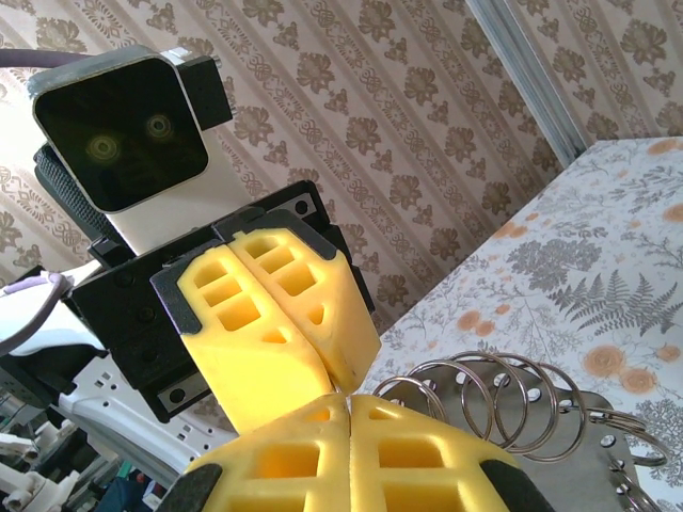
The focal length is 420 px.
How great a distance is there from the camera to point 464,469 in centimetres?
6.1

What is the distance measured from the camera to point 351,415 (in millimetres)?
79

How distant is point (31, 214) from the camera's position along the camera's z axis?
0.670 metres

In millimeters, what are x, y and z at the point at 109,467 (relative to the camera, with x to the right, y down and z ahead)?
(-642, 579, 1123)

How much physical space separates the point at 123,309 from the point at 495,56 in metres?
0.835

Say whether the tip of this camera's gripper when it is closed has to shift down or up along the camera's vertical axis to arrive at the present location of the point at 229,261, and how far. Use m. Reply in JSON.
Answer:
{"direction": "up", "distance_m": 0.034}

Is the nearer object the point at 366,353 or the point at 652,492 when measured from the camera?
the point at 366,353

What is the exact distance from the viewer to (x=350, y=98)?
29.21 inches

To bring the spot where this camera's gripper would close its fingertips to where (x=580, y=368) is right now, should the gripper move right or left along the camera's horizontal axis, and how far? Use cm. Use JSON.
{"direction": "right", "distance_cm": 25.5}

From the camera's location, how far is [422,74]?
76.1cm

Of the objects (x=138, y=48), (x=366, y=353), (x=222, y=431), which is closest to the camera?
(x=366, y=353)

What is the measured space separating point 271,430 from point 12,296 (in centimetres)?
42.5

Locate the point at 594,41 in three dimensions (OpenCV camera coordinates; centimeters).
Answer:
(39.3, -33.7, 64.7)

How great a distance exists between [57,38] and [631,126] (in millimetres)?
935

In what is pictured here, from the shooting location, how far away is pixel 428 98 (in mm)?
773

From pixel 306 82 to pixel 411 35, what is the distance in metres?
0.209

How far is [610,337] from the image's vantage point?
17.81 inches

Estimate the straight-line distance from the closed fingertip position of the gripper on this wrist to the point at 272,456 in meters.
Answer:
0.026

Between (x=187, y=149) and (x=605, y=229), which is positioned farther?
(x=605, y=229)

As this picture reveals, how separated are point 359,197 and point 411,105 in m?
0.196

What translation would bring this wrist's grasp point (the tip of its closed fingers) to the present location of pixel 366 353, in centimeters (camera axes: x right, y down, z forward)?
(0.5, -0.8, 2.3)

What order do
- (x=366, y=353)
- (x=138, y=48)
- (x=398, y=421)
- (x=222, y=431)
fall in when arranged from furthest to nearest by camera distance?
(x=222, y=431) > (x=138, y=48) > (x=366, y=353) > (x=398, y=421)

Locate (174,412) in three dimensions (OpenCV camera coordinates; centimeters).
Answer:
(-6.9, 6.3, 16.7)

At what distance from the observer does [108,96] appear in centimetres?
12.7

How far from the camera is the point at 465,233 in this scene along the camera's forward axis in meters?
0.852

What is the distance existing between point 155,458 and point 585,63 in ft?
2.827

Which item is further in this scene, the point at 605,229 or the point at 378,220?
the point at 378,220
